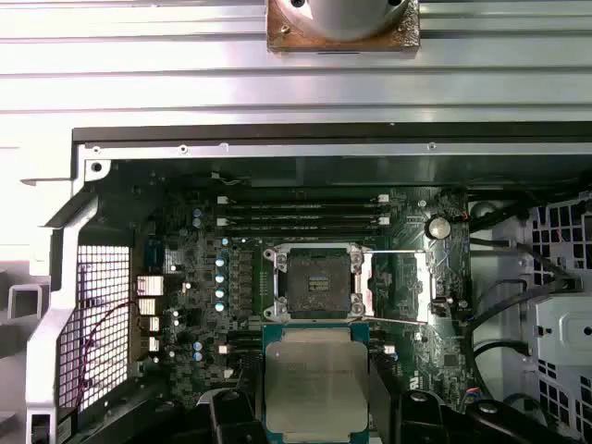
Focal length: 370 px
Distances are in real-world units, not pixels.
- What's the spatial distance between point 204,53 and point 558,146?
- roughly 32.0 cm
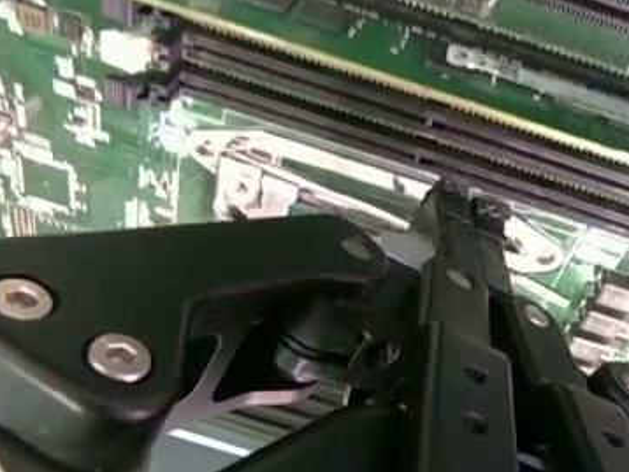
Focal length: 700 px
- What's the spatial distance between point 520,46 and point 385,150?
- roughly 4.0 cm
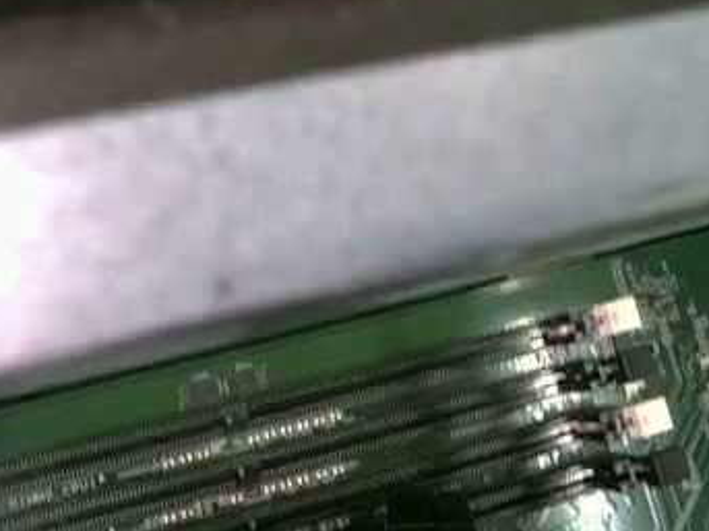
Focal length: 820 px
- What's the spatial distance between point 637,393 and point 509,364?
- roughly 2.7 cm
